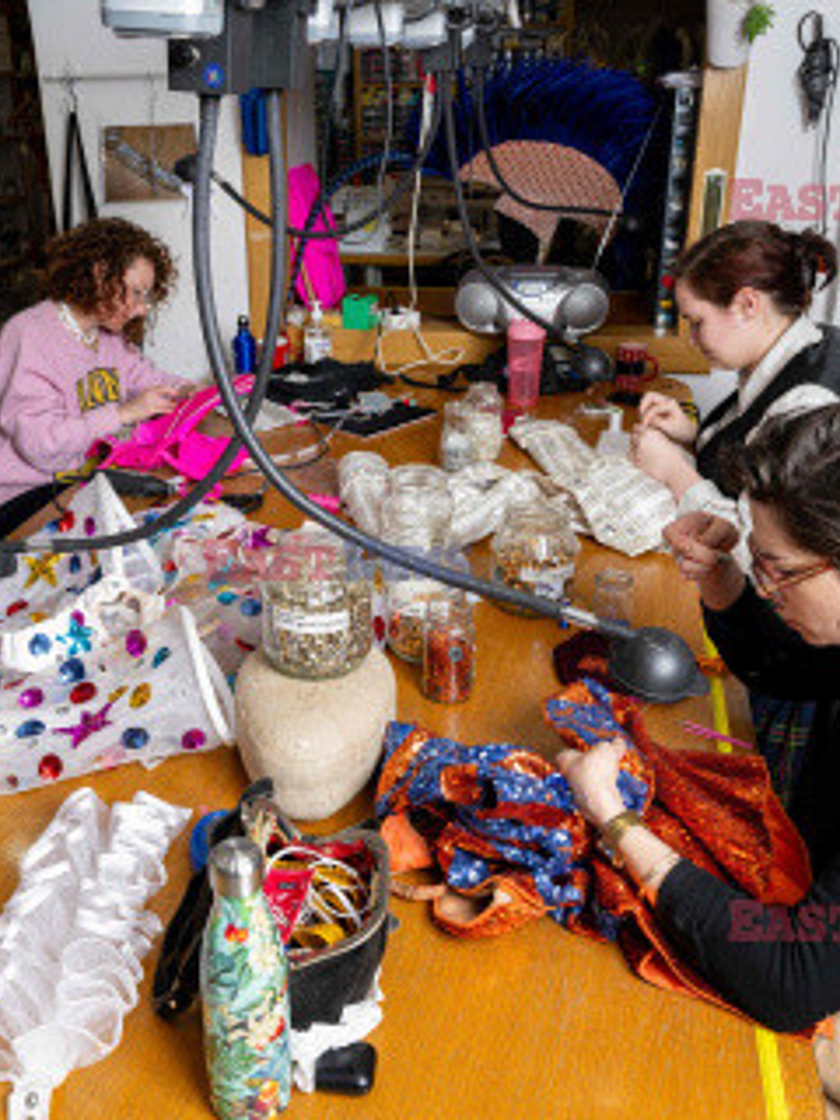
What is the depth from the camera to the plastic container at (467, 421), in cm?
228.7
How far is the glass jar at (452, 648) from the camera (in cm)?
144.4
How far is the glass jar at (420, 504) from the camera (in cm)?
178.2
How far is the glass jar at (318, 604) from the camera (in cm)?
123.9
